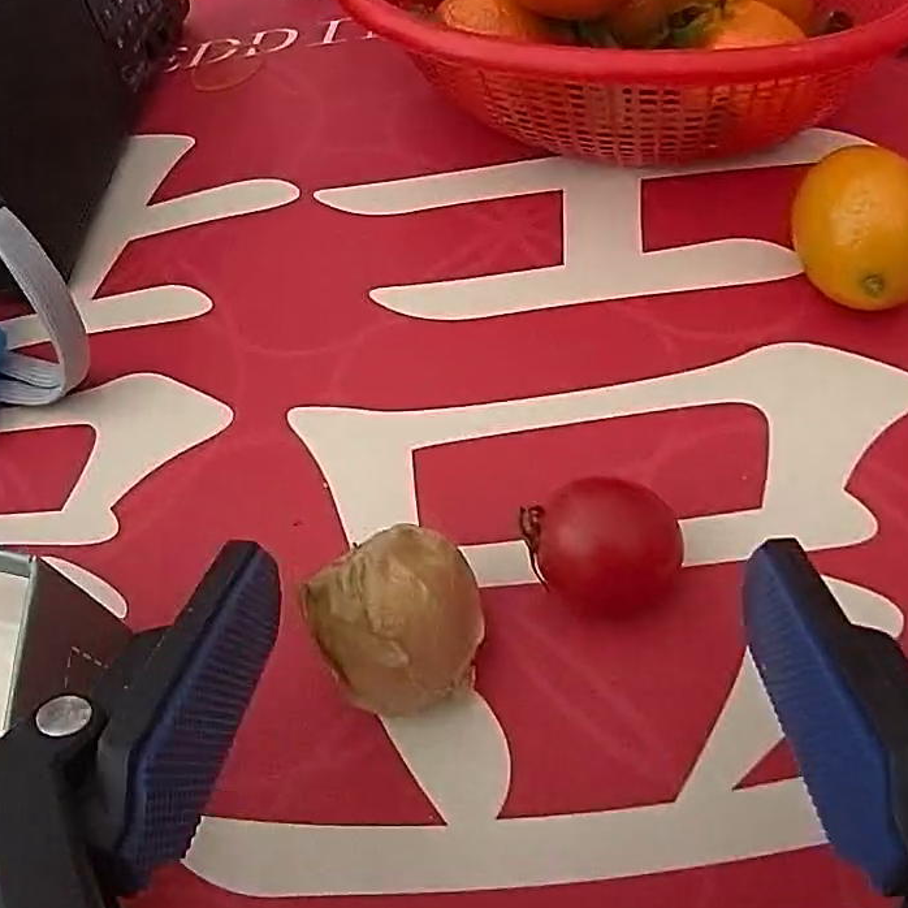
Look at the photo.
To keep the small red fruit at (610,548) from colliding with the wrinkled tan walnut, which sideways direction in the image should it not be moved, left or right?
left
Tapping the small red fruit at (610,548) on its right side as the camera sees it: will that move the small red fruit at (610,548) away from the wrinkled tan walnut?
no
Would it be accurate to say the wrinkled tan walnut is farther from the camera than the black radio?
no
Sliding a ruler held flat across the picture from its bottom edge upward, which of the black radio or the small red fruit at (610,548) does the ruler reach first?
the small red fruit
